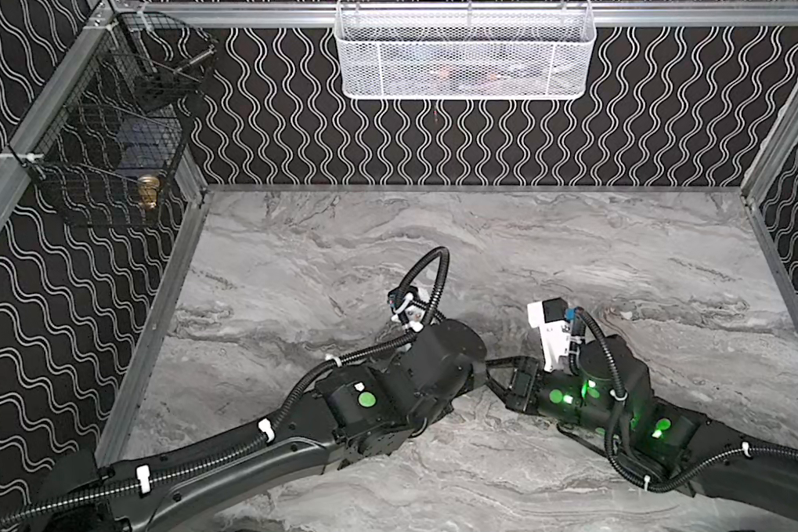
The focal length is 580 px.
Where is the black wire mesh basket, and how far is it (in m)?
(110, 151), 0.948 m
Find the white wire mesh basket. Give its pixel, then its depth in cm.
(514, 55), 96.2 cm
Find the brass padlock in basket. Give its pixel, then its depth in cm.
(148, 184), 82.0 cm
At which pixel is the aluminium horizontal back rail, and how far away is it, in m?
(127, 14), 0.926 m
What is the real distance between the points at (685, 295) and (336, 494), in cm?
69.0
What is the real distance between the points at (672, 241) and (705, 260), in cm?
7.1
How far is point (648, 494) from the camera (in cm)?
84.6
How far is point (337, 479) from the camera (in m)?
0.864
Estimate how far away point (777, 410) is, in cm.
92.2
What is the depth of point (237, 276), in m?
1.083
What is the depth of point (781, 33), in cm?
99.0
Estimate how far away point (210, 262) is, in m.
1.108
